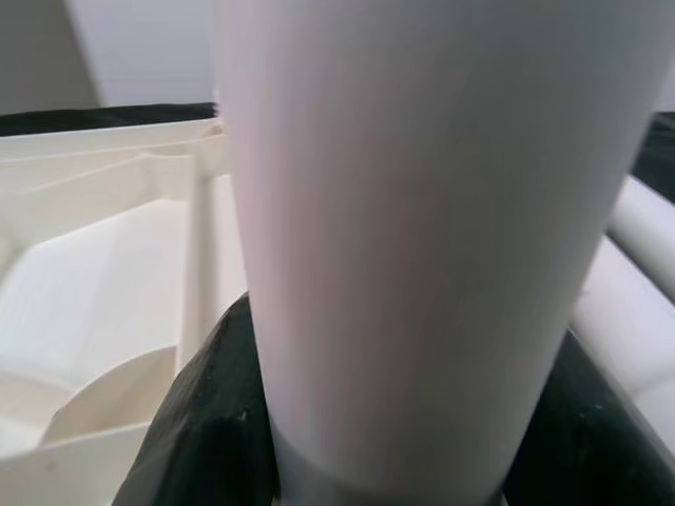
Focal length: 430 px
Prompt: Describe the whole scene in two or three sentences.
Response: A large, smooth, pale object that narrows towards the bottom fills the middle of the view, very close to the camera and between two dark gripper fingers. To the left is an off-white open container with compartments, and to the right are some blurry white rounded shapes. The background is a plain grey surface with dark areas near the edges.

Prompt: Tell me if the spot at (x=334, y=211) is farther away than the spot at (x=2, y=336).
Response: nope

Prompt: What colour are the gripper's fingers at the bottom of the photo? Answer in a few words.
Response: Black

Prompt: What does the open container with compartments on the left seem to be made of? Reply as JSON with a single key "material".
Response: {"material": "plastic"}

